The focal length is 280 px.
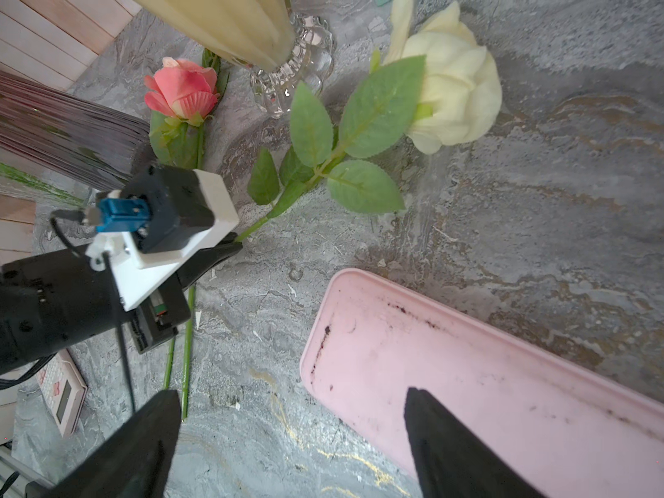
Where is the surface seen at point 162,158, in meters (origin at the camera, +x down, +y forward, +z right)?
(-0.100, 0.304, -0.201)

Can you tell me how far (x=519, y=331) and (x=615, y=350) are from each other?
3.9cm

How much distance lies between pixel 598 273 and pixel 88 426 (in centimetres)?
58.2

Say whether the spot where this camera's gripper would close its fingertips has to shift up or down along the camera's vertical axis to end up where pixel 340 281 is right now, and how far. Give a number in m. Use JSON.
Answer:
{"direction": "up", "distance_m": 0.028}

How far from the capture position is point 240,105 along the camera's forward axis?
0.302 metres

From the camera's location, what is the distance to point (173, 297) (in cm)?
17.3

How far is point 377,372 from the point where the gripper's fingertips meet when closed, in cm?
9.7

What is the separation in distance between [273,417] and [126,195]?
208mm

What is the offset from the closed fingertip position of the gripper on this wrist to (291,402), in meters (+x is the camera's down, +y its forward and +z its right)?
(0.073, 0.141, -0.023)

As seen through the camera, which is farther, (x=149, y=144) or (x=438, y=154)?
(x=149, y=144)

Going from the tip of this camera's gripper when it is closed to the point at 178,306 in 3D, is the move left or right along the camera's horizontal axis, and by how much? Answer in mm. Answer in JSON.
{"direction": "left", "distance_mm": 91}

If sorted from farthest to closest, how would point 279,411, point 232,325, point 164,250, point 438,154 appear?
point 232,325, point 279,411, point 438,154, point 164,250

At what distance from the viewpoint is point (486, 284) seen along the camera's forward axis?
7.49 inches

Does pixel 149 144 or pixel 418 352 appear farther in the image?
pixel 149 144

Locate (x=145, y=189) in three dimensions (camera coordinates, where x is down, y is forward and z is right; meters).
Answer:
(-0.025, 0.115, -0.084)

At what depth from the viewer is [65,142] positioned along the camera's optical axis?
25.7cm

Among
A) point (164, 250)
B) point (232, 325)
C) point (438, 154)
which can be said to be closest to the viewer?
point (164, 250)

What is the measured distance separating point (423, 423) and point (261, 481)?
0.737ft

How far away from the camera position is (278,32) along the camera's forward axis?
8.21 inches

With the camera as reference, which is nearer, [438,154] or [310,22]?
[438,154]

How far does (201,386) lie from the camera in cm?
28.0

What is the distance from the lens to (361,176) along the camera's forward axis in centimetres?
19.5

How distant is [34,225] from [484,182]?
857 mm

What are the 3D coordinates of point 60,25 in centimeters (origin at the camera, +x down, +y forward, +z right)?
(-41.4, 47.5, -53.7)

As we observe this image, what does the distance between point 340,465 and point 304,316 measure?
10.6 centimetres

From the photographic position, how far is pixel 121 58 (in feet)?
1.472

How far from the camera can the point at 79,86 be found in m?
0.522
